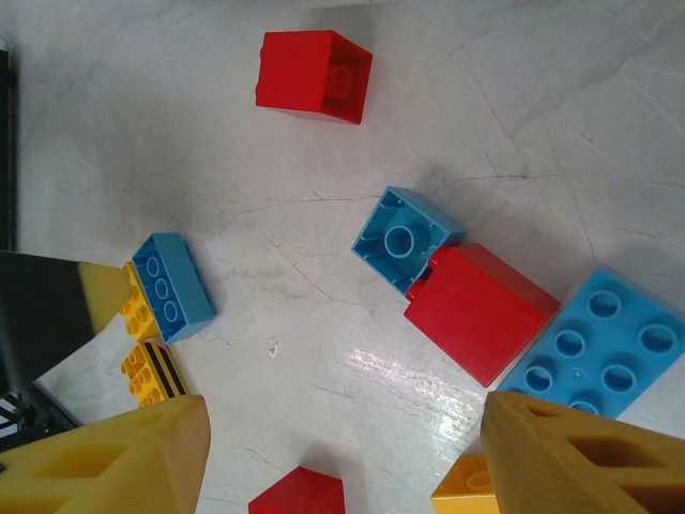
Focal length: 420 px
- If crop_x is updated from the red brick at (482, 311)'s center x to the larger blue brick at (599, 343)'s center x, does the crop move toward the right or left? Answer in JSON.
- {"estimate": "right"}
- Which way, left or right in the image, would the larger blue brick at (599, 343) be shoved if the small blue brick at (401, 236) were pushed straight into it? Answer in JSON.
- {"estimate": "right"}
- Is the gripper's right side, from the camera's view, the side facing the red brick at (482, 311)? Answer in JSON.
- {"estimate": "yes"}
